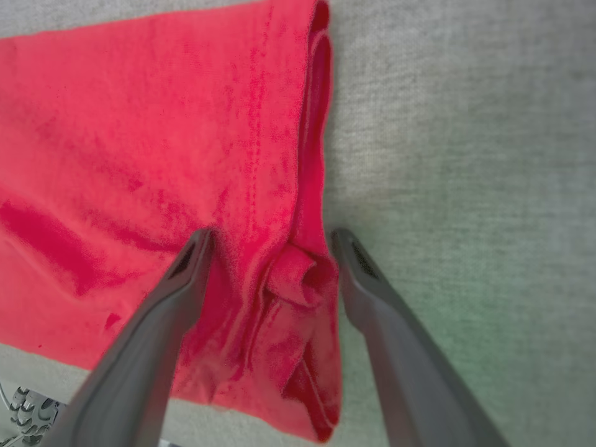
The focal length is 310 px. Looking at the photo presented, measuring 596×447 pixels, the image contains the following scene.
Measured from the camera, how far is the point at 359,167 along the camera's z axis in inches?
3.62

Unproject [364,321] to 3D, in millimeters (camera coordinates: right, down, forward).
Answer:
(17, 25, 81)

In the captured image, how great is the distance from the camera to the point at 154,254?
112mm

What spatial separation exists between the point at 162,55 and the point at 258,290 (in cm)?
8.5

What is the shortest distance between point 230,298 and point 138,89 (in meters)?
0.081

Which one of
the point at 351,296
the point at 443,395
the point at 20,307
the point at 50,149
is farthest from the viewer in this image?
the point at 20,307

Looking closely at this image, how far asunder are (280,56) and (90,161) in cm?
8.6

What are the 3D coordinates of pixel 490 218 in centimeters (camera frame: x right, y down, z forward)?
(5.2, -0.1, 8.7)

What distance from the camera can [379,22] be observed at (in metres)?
0.084

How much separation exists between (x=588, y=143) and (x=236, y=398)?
0.136 meters

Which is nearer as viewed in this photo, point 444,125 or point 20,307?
point 444,125

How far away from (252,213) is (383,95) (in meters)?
0.052

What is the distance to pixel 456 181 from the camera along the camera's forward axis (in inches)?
3.42

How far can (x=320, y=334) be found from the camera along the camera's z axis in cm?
10.4

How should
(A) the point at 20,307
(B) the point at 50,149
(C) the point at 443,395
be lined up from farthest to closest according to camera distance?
(A) the point at 20,307 → (B) the point at 50,149 → (C) the point at 443,395

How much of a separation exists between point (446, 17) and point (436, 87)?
18mm

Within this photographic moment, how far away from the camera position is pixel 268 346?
10.4 cm

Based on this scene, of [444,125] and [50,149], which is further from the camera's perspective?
[50,149]

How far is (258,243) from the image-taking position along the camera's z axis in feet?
0.322

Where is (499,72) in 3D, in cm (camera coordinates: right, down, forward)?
(5.1, -3.8, 8.0)

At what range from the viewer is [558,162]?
0.264 feet

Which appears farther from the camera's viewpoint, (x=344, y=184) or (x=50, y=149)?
(x=50, y=149)

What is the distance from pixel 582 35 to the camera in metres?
0.074
